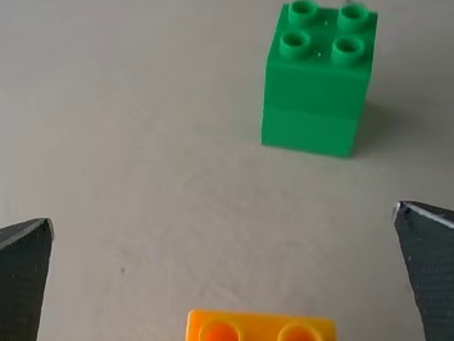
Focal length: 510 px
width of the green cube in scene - 3 cm
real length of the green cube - 4 cm
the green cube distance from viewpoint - 15 cm
